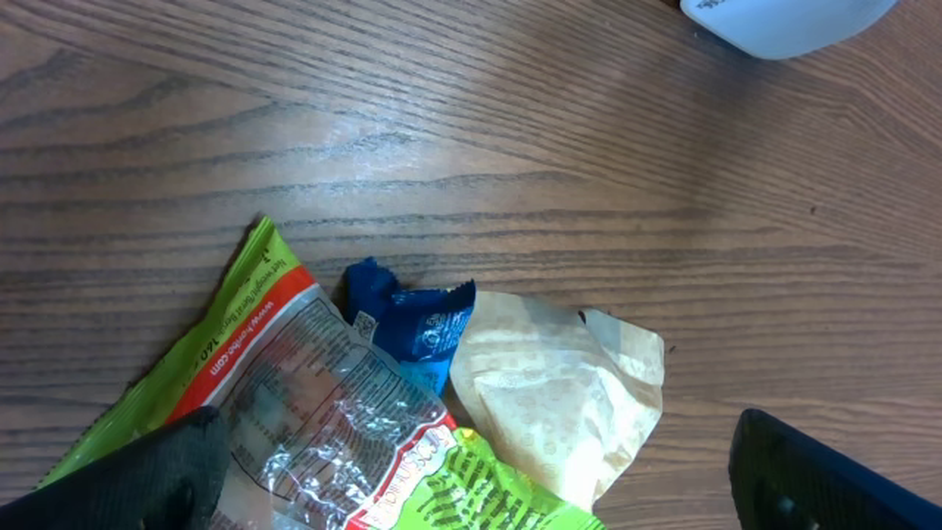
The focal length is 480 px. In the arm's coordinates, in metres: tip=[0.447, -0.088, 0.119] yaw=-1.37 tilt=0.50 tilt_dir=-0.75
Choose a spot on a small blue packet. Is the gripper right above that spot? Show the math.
Small blue packet: at (409, 321)
Where the gripper would land: (362, 309)
Gap right in the picture ≈ 0.015 m
Gap up in the picture ≈ -0.003 m
Picture right, in the arm's axes = (cos(yaw), sin(yaw)) = (cos(-1.37), sin(-1.37)) = (0.199, -0.980)
Picture up, in the arm's axes = (-sin(yaw), cos(yaw)) = (0.980, 0.199)
Move = gap right × picture right + gap up × picture up = 0.015 × (0.199, -0.980) + (-0.003) × (0.980, 0.199) = (0.000, -0.015) m
Goal = tip + move = (0.447, -0.088) + (0.000, -0.015) = (0.447, -0.103) m
Length of the move = √(0.000² + (-0.015)²) = 0.015 m
Lined up (within 0.02 m)? 0.015 < 0.02, so yes
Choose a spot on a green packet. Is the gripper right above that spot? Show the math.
Green packet: at (355, 457)
Where the gripper would land: (362, 309)
Gap right in the picture ≈ -0.010 m
Gap up in the picture ≈ -0.043 m
Picture right, in the arm's axes = (cos(yaw), sin(yaw)) = (cos(-1.37), sin(-1.37)) = (0.199, -0.980)
Picture up, in the arm's axes = (-sin(yaw), cos(yaw)) = (0.980, 0.199)
Move = gap right × picture right + gap up × picture up = -0.010 × (0.199, -0.980) + (-0.043) × (0.980, 0.199) = (-0.044, 0.001) m
Goal = tip + move = (0.447, -0.088) + (-0.044, 0.001) = (0.403, -0.087) m
Length of the move = √((-0.044)² + 0.001²) = 0.044 m
Lined up (within 0.02 m)? 0.044 ≥ 0.02, so no
